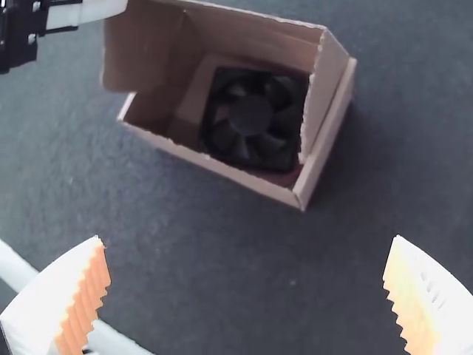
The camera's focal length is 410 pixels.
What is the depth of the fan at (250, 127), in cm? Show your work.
Real size ≈ 9.6 cm
Opposite edges: (245, 166), (259, 71)
Apparent size = sqrt((259 - 245)^2 + (166 - 71)^2) = 96 px
Distance = focal length * real size / apparent size = 410 * 9.6 / 96 = 41.0 cm
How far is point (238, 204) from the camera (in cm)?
40.1
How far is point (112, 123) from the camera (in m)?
0.45
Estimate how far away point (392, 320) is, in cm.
35.0
